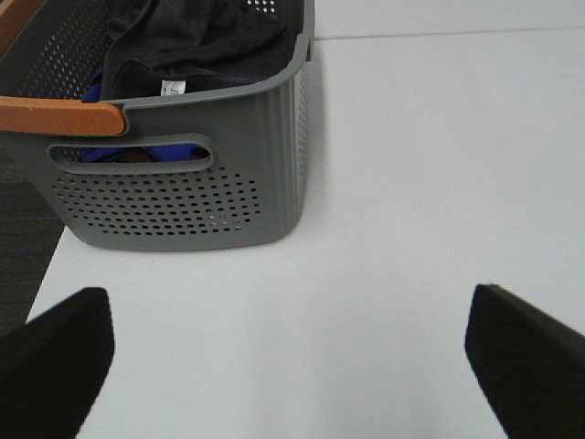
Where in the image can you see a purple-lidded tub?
Not in frame.
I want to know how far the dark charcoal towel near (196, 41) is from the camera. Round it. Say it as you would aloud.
Fifty-two centimetres.
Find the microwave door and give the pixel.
Microwave door not found.
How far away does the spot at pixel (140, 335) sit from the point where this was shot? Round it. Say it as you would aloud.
Thirty-nine centimetres.
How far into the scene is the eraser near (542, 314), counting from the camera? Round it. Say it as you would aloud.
Eraser not found.
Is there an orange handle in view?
Yes.
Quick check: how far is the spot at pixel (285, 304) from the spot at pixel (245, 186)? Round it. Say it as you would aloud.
Eleven centimetres.
